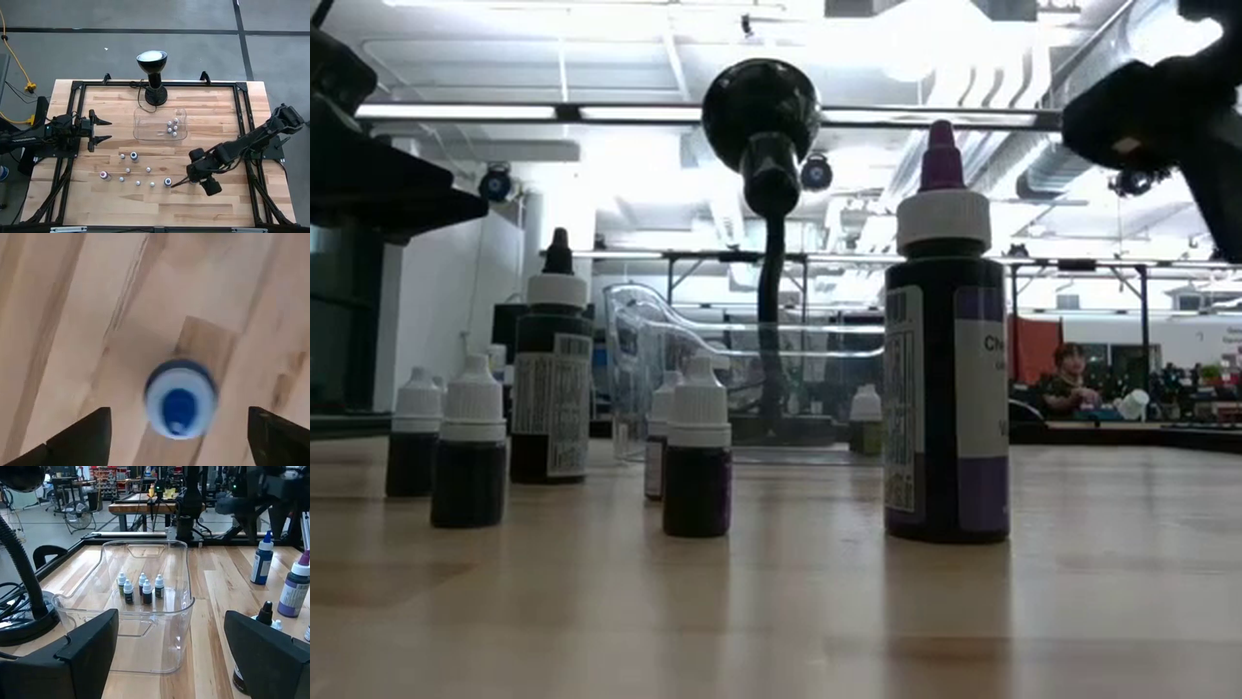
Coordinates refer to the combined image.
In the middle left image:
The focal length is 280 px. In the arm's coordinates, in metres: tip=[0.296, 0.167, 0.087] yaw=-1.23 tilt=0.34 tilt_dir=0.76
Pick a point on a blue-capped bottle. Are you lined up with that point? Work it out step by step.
Blue-capped bottle: pixel (179, 397)
Going straight down, the gripper lands at: (183, 416)
Error right in the picture ~ -0.001 m
Error up in the picture ~ 0.008 m
Picture right, in the arm's axes = (cos(yaw), sin(yaw)) = (cos(-1.23), sin(-1.23)) = (0.334, -0.942)
Picture up, in the arm's axes = (-sin(yaw), cos(yaw)) = (0.942, 0.334)
Move = error right * picture right + error up * picture up = -0.001 * (0.334, -0.942) + 0.008 * (0.942, 0.334) = (0.007, 0.004) m
New position = tip + move = (0.296, 0.167) + (0.007, 0.004) = (0.303, 0.171) m
Length of the move = sqrt(0.007**2 + 0.004**2) = 0.008 m
Lined up (within 0.02 m)? 0.008 < 0.02, so yes
